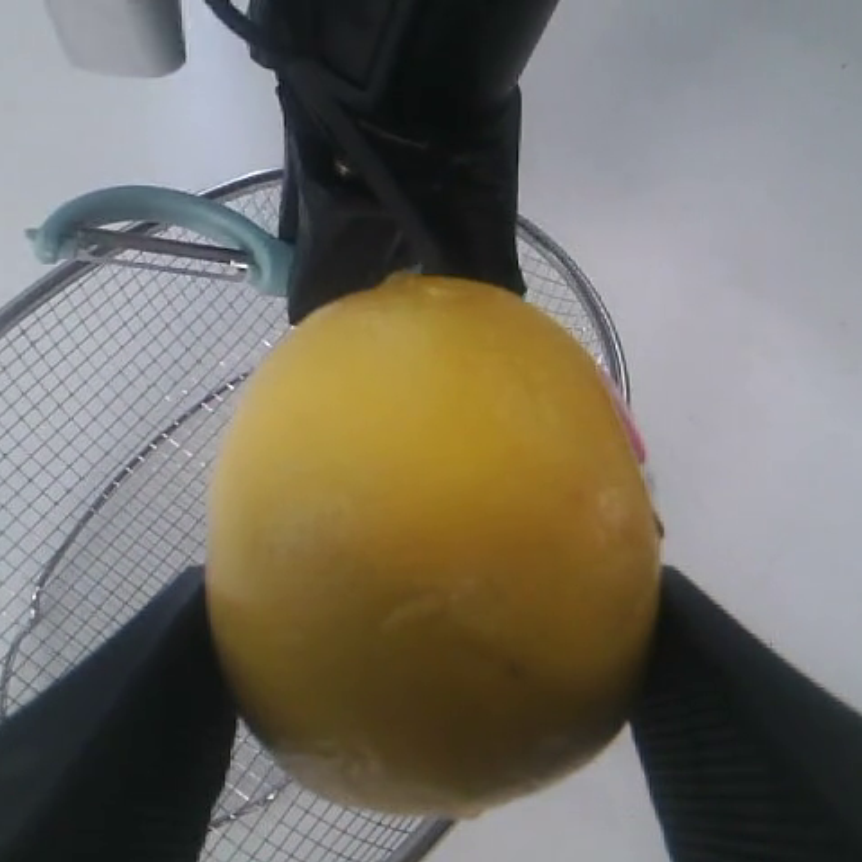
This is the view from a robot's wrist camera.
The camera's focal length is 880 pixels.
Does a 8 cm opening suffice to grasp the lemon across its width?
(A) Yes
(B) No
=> (A)
